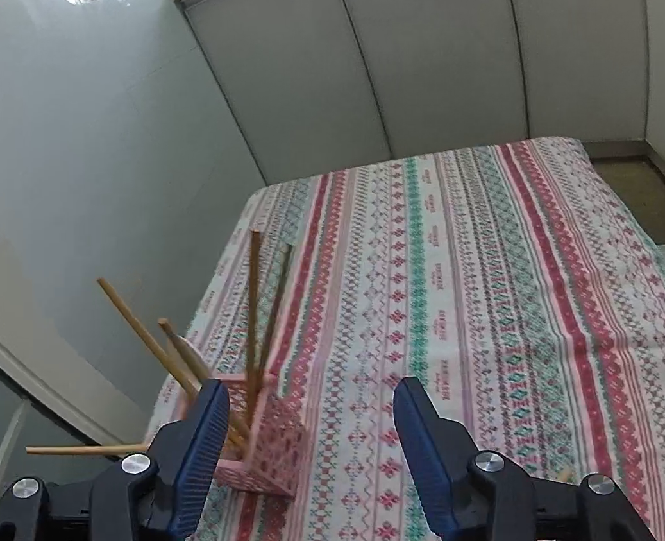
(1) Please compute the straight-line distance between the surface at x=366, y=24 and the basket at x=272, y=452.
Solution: 0.937 m
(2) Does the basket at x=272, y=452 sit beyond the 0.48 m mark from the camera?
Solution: no
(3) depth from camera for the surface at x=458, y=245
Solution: 0.476 m
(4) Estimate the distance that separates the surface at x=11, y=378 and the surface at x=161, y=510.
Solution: 0.377 m
